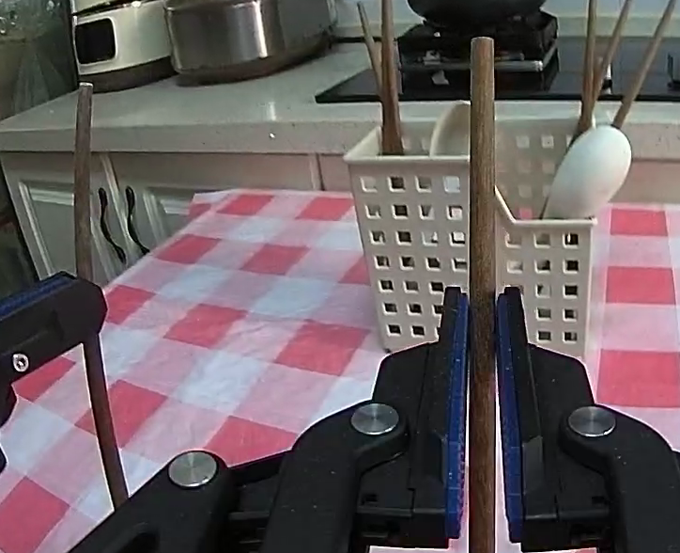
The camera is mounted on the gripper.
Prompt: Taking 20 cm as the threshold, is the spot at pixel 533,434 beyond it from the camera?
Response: no

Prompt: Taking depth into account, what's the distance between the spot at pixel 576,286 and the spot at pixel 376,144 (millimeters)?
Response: 159 mm

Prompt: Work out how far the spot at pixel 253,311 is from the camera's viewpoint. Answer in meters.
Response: 0.494 m

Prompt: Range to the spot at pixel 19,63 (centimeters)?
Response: 137.0 cm

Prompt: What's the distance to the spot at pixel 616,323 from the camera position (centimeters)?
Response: 38.7 cm

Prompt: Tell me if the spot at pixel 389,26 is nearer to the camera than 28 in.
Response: yes

